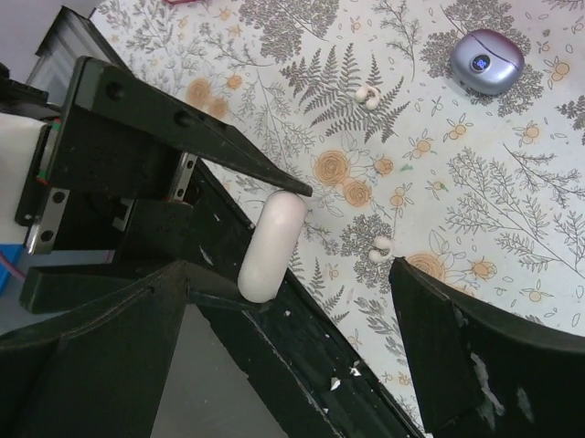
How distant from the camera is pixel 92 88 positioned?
5.87 inches

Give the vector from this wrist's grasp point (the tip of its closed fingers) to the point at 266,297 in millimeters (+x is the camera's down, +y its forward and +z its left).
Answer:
(23, 54, 14)

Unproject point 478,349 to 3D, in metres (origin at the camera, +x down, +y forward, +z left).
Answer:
(0.028, 0.079, -0.041)

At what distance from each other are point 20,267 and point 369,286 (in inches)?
23.22

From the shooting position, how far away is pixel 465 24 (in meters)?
0.350

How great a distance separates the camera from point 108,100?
153 millimetres

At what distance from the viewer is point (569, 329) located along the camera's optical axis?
0.310m

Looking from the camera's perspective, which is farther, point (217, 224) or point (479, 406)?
point (217, 224)

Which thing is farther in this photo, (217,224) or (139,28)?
(139,28)

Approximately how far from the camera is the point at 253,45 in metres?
0.444

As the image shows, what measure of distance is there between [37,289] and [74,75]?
0.318ft

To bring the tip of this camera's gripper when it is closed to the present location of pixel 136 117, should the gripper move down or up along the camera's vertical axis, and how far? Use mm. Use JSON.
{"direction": "up", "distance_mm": 68}

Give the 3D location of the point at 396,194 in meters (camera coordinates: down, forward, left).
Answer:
(-0.029, 0.371, -0.107)

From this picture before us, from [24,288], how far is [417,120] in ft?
1.145

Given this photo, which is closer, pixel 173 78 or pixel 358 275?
pixel 358 275

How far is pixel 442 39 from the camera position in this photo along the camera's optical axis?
35.8 cm

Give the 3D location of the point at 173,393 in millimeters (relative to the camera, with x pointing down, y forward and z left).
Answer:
(229, 476, 160)

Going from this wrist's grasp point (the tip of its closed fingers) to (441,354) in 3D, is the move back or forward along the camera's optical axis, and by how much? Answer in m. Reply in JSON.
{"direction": "back", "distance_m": 0.050}

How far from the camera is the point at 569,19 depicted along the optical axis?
0.317 m

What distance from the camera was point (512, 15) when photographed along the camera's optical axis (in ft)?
1.099

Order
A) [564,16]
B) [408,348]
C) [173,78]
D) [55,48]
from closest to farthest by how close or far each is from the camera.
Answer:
[408,348]
[564,16]
[173,78]
[55,48]

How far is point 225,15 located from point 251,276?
1.327ft

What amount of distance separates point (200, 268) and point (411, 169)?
24.0 centimetres

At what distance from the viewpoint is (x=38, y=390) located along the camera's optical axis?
6.2cm

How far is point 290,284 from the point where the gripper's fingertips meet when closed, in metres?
0.274

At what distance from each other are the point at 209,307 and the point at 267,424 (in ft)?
0.507

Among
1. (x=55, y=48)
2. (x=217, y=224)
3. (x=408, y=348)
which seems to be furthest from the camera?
(x=55, y=48)
